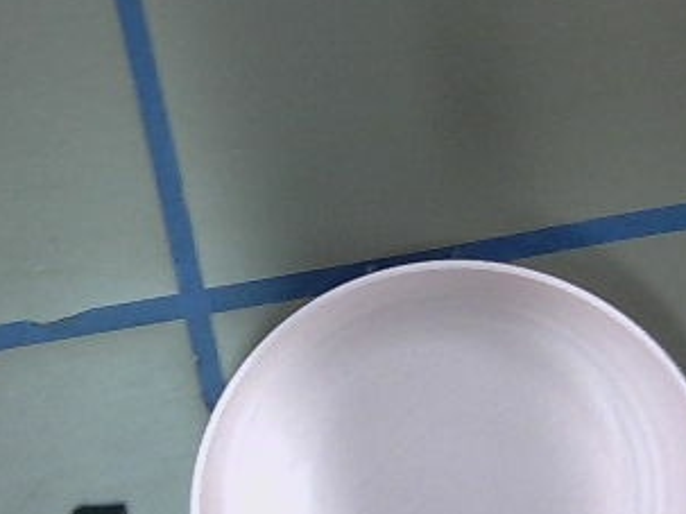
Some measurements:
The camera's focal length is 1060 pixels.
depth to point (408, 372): 40.0 centimetres
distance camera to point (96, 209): 39.8 centimetres
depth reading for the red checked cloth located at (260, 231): red checked cloth not visible
